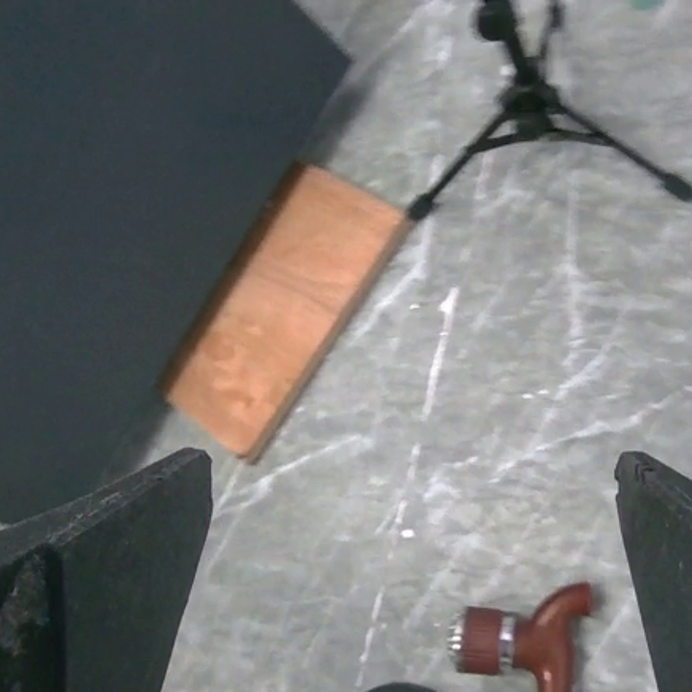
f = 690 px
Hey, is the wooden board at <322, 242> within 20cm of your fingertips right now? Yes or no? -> no
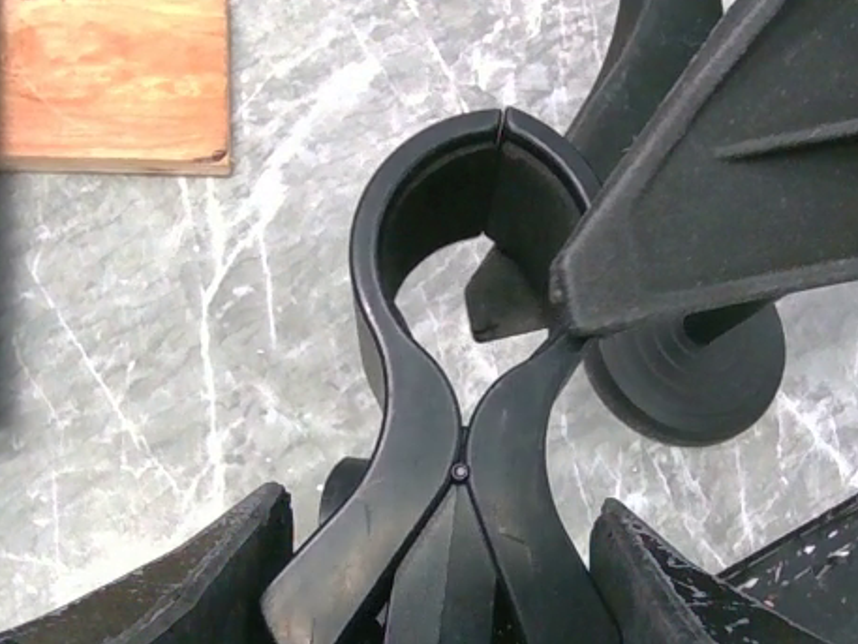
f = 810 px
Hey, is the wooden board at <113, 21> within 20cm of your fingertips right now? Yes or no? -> no
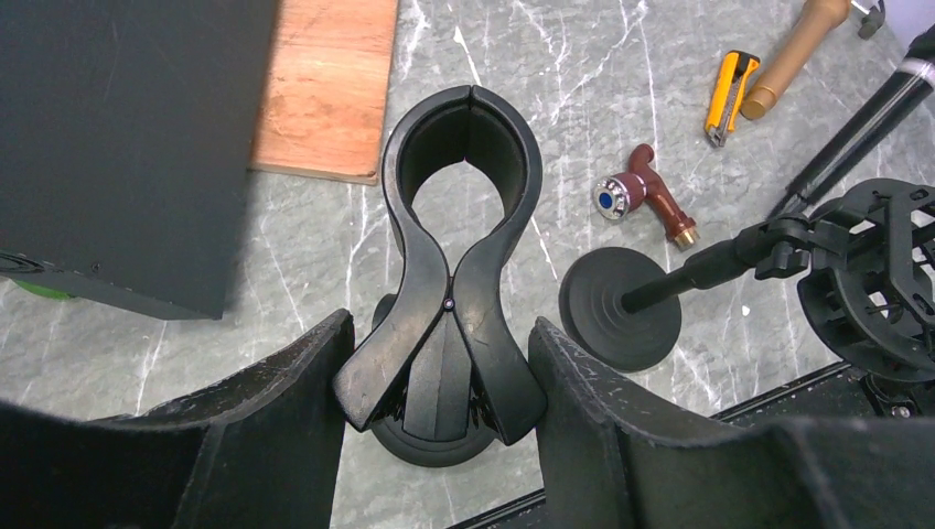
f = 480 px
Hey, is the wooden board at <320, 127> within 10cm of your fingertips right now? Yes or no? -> no
